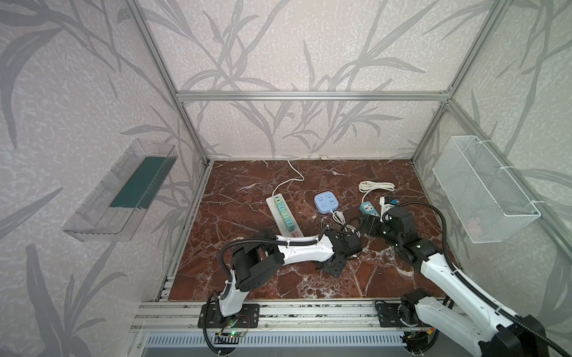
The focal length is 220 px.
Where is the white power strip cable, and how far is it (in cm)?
(292, 180), 114.6 cm
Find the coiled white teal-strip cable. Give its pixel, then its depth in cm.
(365, 186), 109.9 cm
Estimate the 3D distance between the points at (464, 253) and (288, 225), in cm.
74.9
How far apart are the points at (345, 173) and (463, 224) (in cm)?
56.8
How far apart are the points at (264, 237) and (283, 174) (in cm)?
70.2
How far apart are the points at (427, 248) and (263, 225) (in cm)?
65.0
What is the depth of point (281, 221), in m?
0.967
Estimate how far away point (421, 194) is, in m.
1.108
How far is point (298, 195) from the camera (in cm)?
109.5
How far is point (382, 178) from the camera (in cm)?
117.0
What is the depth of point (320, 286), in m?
0.821
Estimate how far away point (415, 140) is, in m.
1.198
